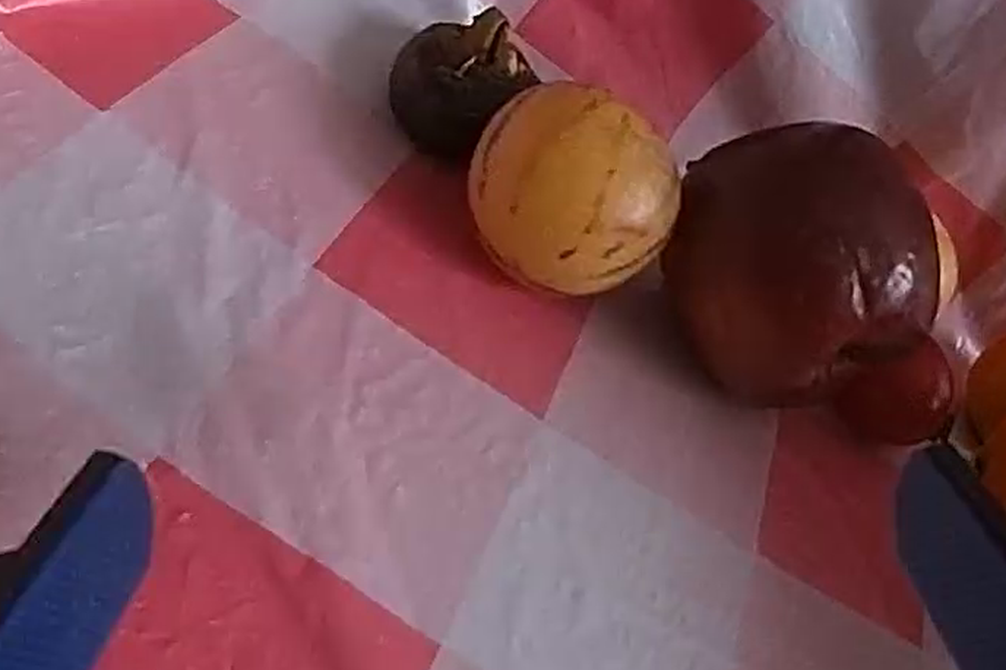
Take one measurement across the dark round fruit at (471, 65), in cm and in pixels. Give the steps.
Physical span ≈ 3.7 cm
Endpoints: (403, 134), (510, 28)
Span in the image = sqrt((510 - 403)^2 + (134 - 28)^2) = 151 px
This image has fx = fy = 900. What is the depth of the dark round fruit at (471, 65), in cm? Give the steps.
Distance from the camera = focal length * physical span / span in the image = 900 * 3.7 / 151 = 22.1 cm
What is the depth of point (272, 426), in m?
0.147
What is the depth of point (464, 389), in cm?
17.4
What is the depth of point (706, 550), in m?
0.176
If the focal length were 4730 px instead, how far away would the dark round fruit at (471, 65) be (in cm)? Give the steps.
Distance from the camera = focal length * physical span / span in the image = 4730 * 3.7 / 151 = 115.9 cm
